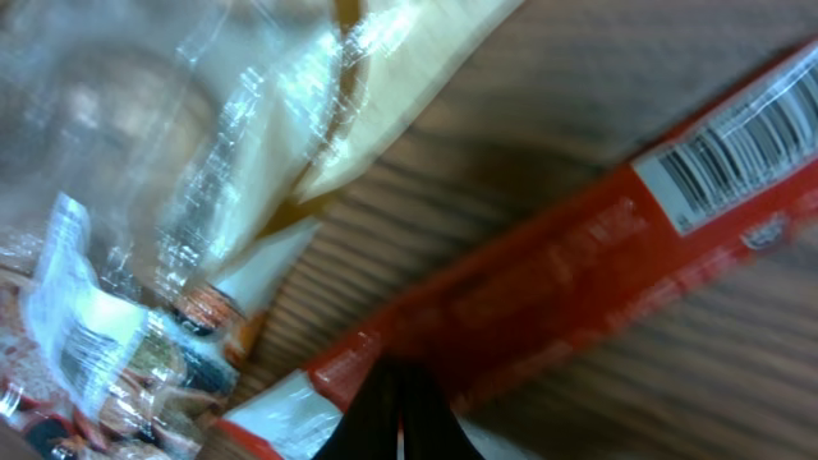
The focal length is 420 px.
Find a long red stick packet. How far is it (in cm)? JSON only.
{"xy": [711, 197], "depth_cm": 7.8}
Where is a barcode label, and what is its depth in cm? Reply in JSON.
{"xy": [754, 145], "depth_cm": 7.6}
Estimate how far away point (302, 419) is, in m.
0.107
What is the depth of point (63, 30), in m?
0.113
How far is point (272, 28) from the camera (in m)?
0.088
